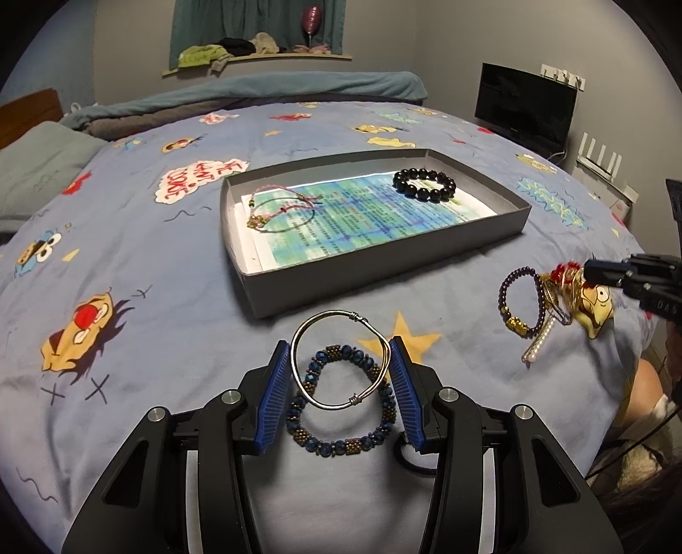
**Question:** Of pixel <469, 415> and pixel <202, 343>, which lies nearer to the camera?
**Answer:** pixel <469, 415>

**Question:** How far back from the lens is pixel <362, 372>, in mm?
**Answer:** 142 mm

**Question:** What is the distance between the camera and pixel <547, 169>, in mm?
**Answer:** 514 mm

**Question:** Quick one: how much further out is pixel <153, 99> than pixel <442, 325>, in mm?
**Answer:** 534 mm

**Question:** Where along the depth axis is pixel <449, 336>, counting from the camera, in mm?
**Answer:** 160 mm

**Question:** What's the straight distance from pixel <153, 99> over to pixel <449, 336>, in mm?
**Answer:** 1309 mm

